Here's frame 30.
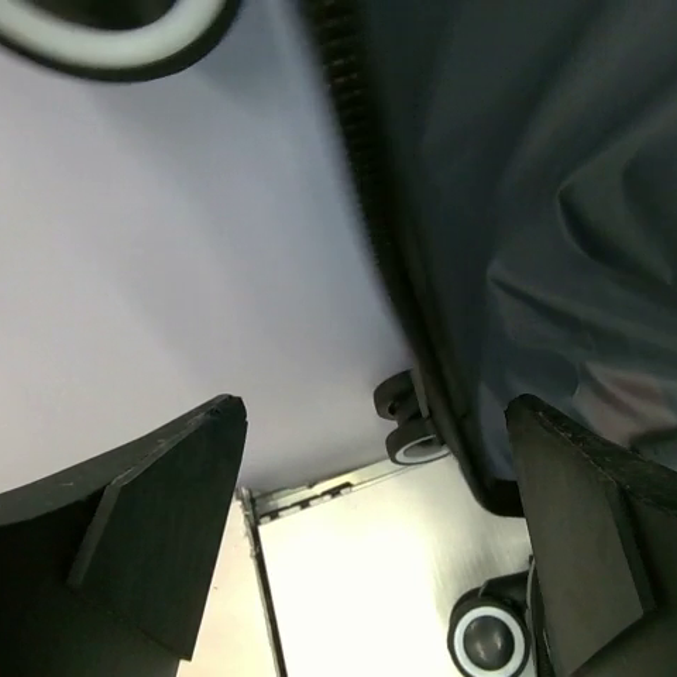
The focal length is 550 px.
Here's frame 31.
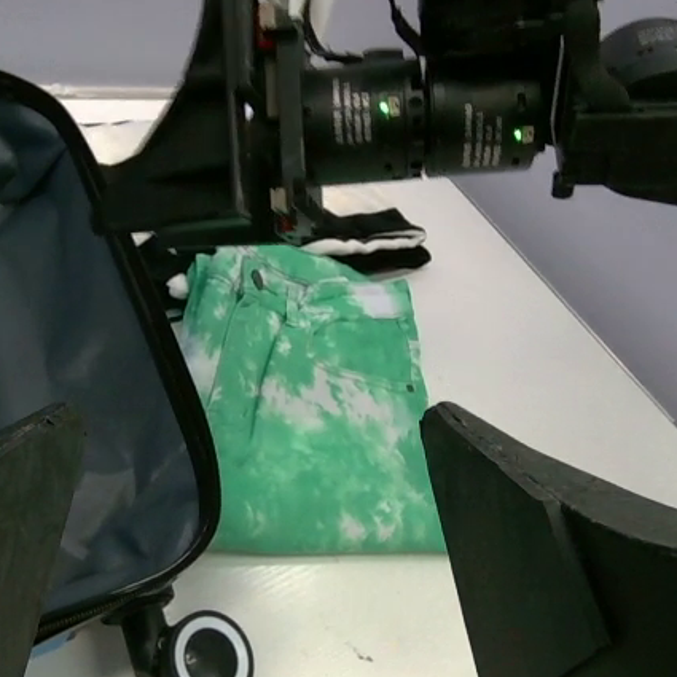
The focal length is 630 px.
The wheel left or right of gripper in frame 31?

Left.

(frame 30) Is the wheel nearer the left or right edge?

Right.

